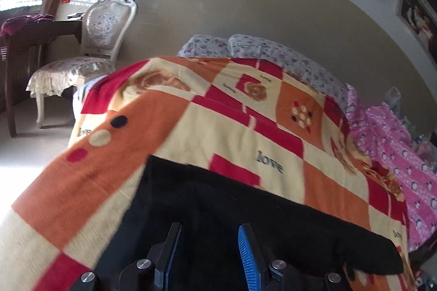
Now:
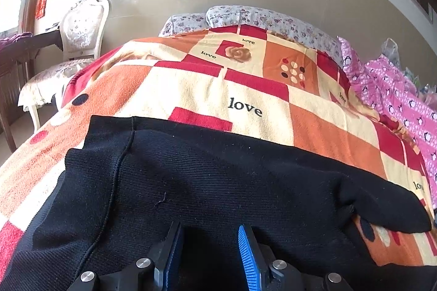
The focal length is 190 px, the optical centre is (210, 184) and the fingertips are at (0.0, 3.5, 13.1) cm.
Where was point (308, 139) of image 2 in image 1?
[315, 196]
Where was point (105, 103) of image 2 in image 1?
[146, 134]
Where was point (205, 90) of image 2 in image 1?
[238, 140]
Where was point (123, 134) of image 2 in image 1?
[184, 183]
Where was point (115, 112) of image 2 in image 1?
[157, 147]
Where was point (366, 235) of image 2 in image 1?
[349, 276]
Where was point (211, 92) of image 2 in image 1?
[243, 142]
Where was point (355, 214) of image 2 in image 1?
[343, 261]
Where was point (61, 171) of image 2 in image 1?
[122, 208]
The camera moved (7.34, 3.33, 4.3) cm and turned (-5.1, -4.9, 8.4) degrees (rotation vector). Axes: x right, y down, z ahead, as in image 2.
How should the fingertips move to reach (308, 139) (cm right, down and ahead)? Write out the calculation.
Same point in image 1: (315, 196)
Lens distortion: too large to triangulate
Depth by eye: about 25.7 cm
Right of the camera: about 15.2 cm
Down from the camera: about -6.8 cm
Offset = (right, down, depth) - fingertips = (15.2, -6.8, 25.7) - (0.0, 3.5, 13.1) = (15.2, -10.3, 12.6) cm
Would closing now pinch that exact spot? no
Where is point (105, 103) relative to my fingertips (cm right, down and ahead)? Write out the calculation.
Same point in image 1: (146, 134)
Lens distortion: too large to triangulate
Depth by eye: about 24.3 cm
Right of the camera: about -16.3 cm
Down from the camera: about -12.5 cm
Offset = (right, down, depth) - fingertips = (-16.3, -12.5, 24.3) - (0.0, 3.5, 13.1) = (-16.3, -16.0, 11.2) cm
Would closing now pinch that exact spot? no
